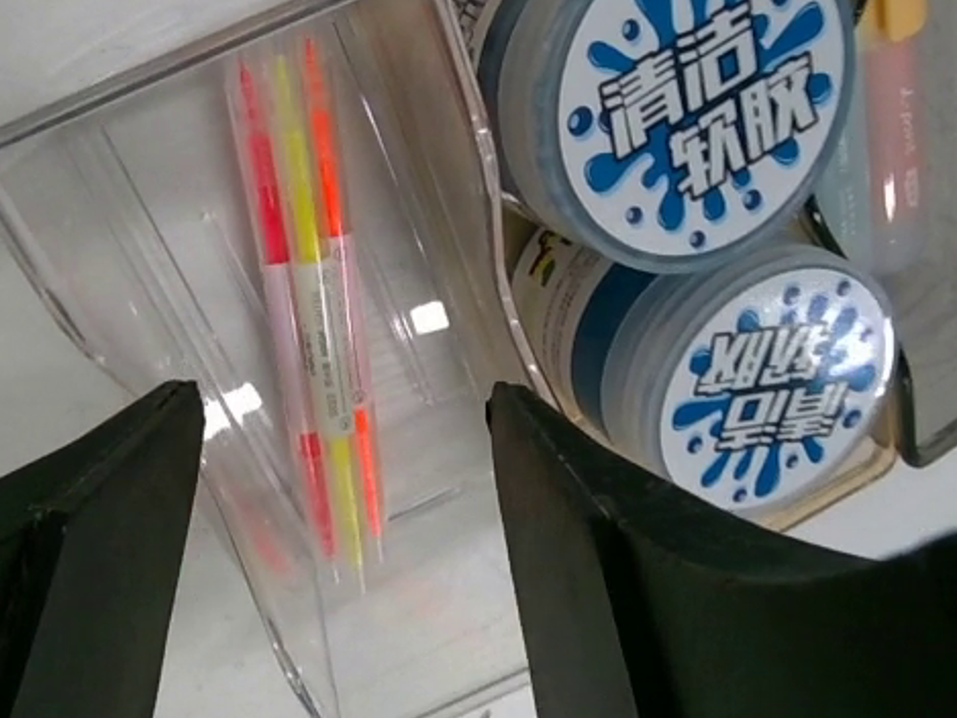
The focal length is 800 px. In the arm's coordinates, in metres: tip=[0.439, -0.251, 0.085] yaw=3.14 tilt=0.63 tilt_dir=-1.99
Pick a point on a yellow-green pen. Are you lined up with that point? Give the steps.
Yellow-green pen: at (315, 274)
Going straight down, the gripper lands at: (285, 301)
Error right in the image ≈ 0.007 m
Error up in the image ≈ 0.007 m
Image right, in the arm's axes = (cos(yaw), sin(yaw)) = (cos(3.14), sin(3.14)) = (-1.000, 0.002)
Image up, in the arm's axes = (-sin(yaw), cos(yaw)) = (-0.002, -1.000)
Move = error right × image right + error up × image up = 0.007 × (-1.000, 0.002) + 0.007 × (-0.002, -1.000) = (-0.007, -0.007) m
Goal = tip + move = (0.439, -0.251) + (-0.007, -0.007) = (0.432, -0.258) m
Distance to move = √((-0.007)² + (-0.007)²) = 0.010 m
Lined up (within 0.02 m)? 0.010 < 0.02, so yes
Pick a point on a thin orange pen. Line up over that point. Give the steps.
Thin orange pen: at (337, 229)
Going straight down, the gripper lands at: (285, 301)
Error right in the image ≈ 0.013 m
Error up in the image ≈ 0.019 m
Image right, in the arm's axes = (cos(yaw), sin(yaw)) = (cos(3.14), sin(3.14)) = (-1.000, 0.002)
Image up, in the arm's axes = (-sin(yaw), cos(yaw)) = (-0.002, -1.000)
Move = error right × image right + error up × image up = 0.013 × (-1.000, 0.002) + 0.019 × (-0.002, -1.000) = (-0.013, -0.019) m
Goal = tip + move = (0.439, -0.251) + (-0.013, -0.019) = (0.426, -0.270) m
Distance to move = √((-0.013)² + (-0.019)²) = 0.023 m
Lined up before moving (within 0.02 m)? 0.023 ≥ 0.02, so no
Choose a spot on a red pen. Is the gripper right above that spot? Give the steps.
Red pen: at (252, 121)
Going straight down, the gripper lands at: (285, 301)
Error right in the image ≈ -0.007 m
Error up in the image ≈ 0.046 m
Image right, in the arm's axes = (cos(yaw), sin(yaw)) = (cos(3.14), sin(3.14)) = (-1.000, 0.002)
Image up, in the arm's axes = (-sin(yaw), cos(yaw)) = (-0.002, -1.000)
Move = error right × image right + error up × image up = -0.007 × (-1.000, 0.002) + 0.046 × (-0.002, -1.000) = (0.007, -0.046) m
Goal = tip + move = (0.439, -0.251) + (0.007, -0.046) = (0.446, -0.297) m
Distance to move = √(0.007² + (-0.046)²) = 0.047 m
Lined up (within 0.02 m)? 0.047 ≥ 0.02, so no
